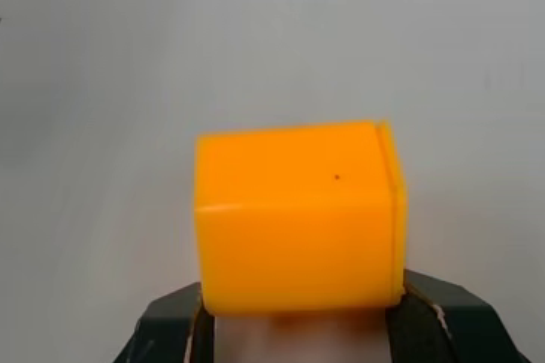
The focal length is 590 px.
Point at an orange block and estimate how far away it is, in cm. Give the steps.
Pixel: (299, 205)
Edge pixels: (196, 223), (405, 213)
Size in the image = sqrt((405 - 196)^2 + (223 - 213)^2) = 209 px
Real size: about 2.9 cm
Depth = focal length * real size / size in the image = 590 * 2.9 / 209 = 8.2 cm
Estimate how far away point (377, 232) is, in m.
0.080
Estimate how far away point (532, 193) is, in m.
0.110
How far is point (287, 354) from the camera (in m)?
0.101
